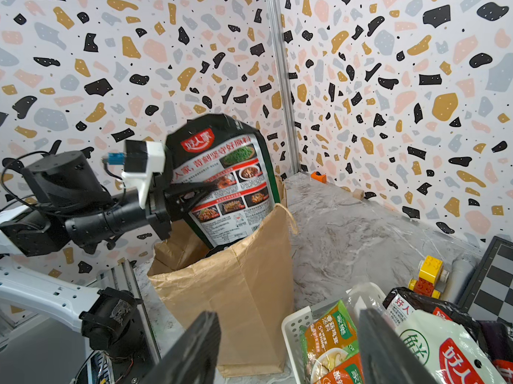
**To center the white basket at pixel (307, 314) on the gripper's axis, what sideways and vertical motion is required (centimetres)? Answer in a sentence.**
Move the gripper 3.3 centimetres to the right and 34.5 centimetres down.

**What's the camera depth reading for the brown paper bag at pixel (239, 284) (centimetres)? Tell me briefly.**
The depth is 35.6 centimetres.

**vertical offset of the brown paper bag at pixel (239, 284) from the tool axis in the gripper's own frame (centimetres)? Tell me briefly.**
Go 19.5 centimetres down.

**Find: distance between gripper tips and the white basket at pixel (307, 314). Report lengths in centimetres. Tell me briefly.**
About 43.3 centimetres from the white basket at pixel (307, 314).

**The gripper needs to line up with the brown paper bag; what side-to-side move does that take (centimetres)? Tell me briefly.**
Something like 7.4 centimetres to the left.

